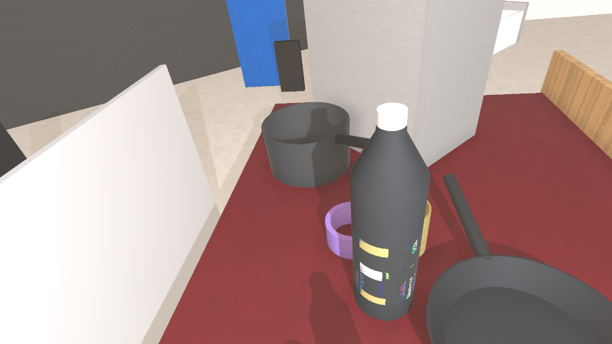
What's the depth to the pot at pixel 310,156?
About 27.0 inches
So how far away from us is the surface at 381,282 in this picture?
About 16.6 inches
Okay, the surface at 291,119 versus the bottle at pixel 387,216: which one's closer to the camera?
The bottle at pixel 387,216
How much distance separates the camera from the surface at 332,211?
About 23.5 inches
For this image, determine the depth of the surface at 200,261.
About 23.6 inches
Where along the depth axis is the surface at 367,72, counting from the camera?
About 26.9 inches
